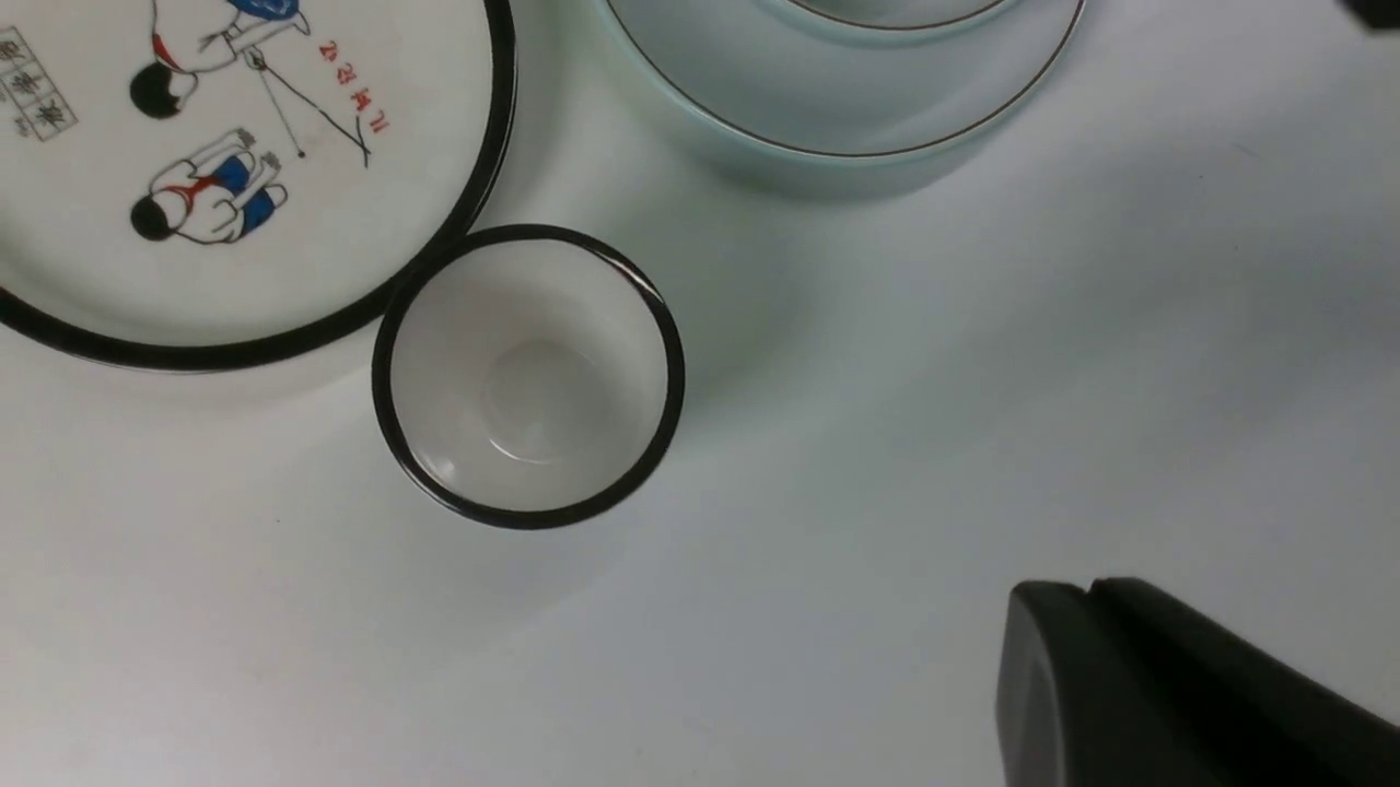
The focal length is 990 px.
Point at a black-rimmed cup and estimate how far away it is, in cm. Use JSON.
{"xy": [527, 348], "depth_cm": 31.4}
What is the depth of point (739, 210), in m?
0.34
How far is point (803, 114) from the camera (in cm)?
33.5
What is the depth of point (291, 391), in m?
0.31
